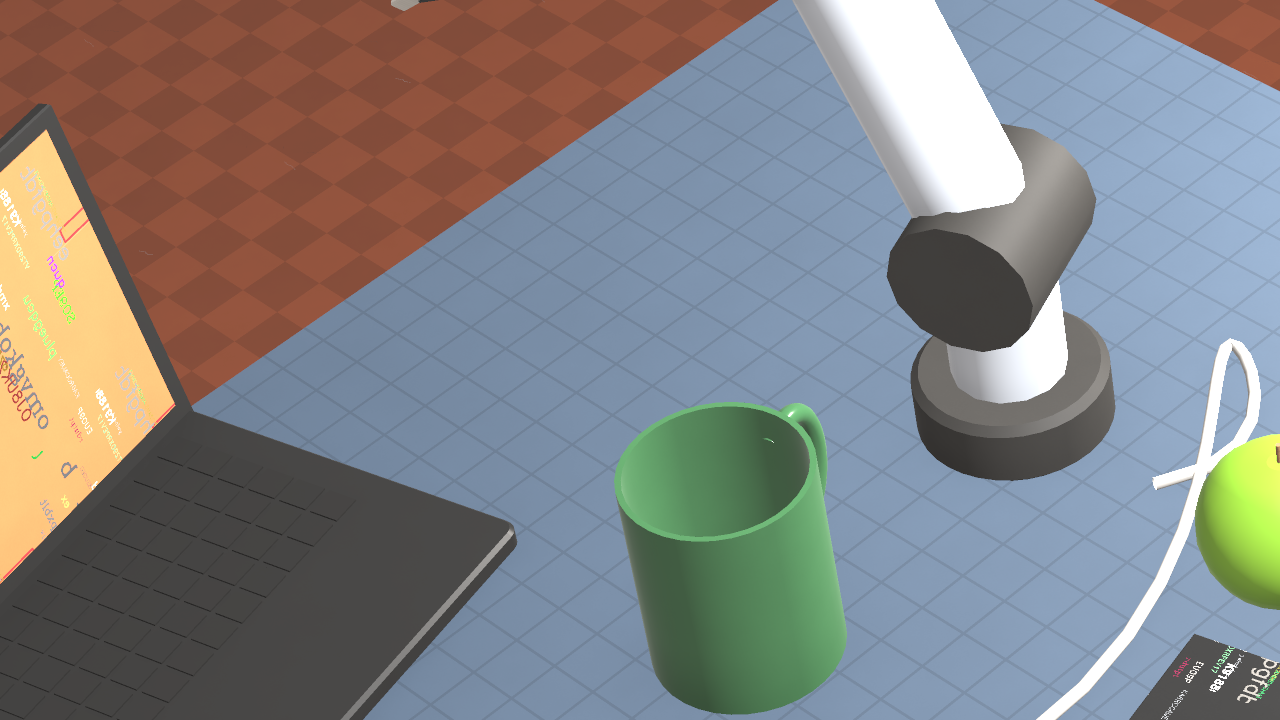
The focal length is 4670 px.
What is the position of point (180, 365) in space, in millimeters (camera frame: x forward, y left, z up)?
(3604, 355, -4)

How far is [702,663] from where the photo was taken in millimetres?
2091

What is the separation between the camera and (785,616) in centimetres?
207.6

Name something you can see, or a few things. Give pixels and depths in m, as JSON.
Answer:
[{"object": "mug", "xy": [744, 586], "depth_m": 2.056}]

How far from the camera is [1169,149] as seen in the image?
236.3cm

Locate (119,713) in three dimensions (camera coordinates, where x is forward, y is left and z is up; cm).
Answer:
(215.4, 24.0, -16.3)

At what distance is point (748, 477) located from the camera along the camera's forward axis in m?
2.130

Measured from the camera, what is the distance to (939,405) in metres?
2.192

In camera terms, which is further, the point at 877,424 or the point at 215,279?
the point at 215,279

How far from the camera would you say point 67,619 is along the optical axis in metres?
2.206

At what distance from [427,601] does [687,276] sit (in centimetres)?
25.9

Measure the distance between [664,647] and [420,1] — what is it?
13.88 inches

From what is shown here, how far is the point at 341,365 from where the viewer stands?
91.94 inches

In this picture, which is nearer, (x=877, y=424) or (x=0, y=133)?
(x=877, y=424)

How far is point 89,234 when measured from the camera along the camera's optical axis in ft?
7.349

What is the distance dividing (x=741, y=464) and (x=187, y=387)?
151.0cm

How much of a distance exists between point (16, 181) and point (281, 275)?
4.824ft

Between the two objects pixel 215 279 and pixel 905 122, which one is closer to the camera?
pixel 905 122
